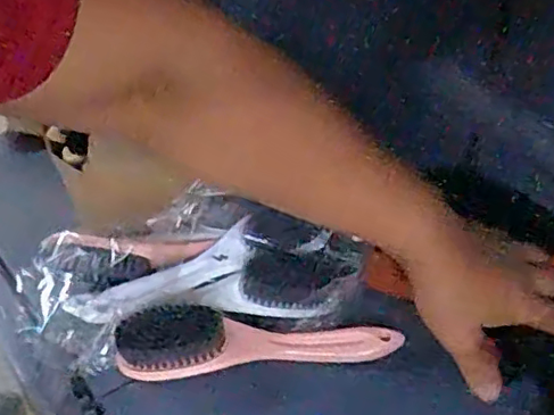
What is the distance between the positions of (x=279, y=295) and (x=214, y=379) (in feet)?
0.262

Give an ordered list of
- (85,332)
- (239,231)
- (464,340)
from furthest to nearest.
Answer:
(239,231), (85,332), (464,340)

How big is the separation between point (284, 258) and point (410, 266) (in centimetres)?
12.6

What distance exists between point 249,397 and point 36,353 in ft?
0.478

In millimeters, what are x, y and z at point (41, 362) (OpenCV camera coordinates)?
(-157, 104, 458)

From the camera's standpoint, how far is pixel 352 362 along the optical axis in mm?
462

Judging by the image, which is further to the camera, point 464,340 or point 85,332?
point 85,332

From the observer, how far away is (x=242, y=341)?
460 millimetres

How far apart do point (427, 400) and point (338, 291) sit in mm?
102

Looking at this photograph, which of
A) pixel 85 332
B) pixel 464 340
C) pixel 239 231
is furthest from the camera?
pixel 239 231

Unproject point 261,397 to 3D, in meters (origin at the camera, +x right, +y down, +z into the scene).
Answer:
(-0.011, 0.128, 0.443)

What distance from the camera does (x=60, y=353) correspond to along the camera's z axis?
0.455m

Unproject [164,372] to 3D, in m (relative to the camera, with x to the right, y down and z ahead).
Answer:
(-0.075, 0.110, 0.445)

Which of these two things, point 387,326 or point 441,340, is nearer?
point 441,340

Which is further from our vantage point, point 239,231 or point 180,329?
point 239,231

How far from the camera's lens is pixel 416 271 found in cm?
40.1

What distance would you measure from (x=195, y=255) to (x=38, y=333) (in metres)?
0.120

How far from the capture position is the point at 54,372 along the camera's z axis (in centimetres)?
46.0

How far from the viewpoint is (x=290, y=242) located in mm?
503

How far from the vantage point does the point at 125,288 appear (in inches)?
18.81

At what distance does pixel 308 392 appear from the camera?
445 mm

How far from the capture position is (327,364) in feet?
1.506

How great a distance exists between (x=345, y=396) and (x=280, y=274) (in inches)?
4.13
